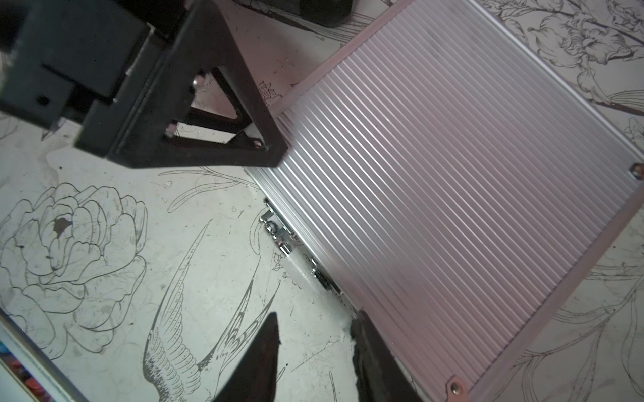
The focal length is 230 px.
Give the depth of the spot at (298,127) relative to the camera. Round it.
15 cm.
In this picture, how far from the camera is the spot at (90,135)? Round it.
8 cm.
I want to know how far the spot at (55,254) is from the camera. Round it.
19 cm.
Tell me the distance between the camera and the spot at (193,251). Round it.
20 cm.
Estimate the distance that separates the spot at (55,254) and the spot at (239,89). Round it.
23 cm.
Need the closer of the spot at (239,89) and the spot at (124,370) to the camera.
The spot at (239,89).
